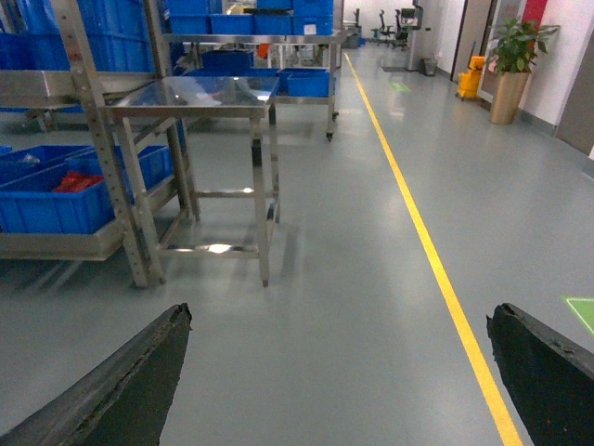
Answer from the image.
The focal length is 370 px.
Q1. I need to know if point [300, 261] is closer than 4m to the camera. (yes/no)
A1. yes

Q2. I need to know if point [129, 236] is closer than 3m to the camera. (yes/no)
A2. yes

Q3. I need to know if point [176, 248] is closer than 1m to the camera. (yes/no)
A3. no

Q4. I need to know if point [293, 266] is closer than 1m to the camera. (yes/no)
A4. no

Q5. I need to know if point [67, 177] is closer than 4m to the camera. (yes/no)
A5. yes

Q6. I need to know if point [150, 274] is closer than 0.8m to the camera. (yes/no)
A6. no

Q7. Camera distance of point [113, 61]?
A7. about 1.48m

